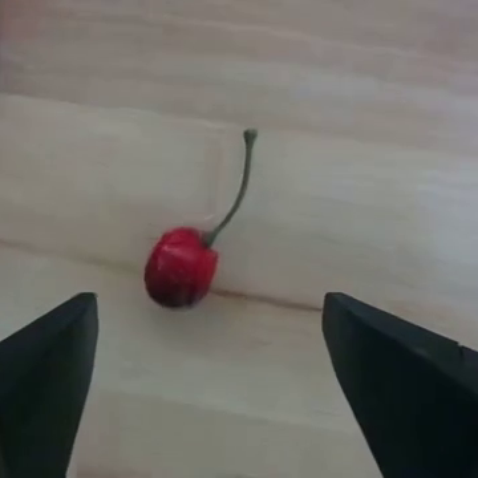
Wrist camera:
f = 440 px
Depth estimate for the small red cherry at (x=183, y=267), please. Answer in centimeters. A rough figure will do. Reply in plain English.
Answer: 12 cm or so.
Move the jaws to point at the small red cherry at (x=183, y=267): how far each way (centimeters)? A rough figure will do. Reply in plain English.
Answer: Slide 1 cm to the left and 1 cm up.
